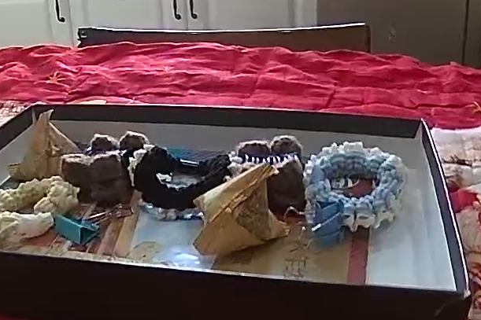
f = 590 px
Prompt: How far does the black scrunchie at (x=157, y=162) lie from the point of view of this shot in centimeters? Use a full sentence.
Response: The range from the camera to the black scrunchie at (x=157, y=162) is 37 centimeters.

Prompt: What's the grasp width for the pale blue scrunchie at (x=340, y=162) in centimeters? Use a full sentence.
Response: A grasp on the pale blue scrunchie at (x=340, y=162) requires a jaw opening of about 6 centimeters.

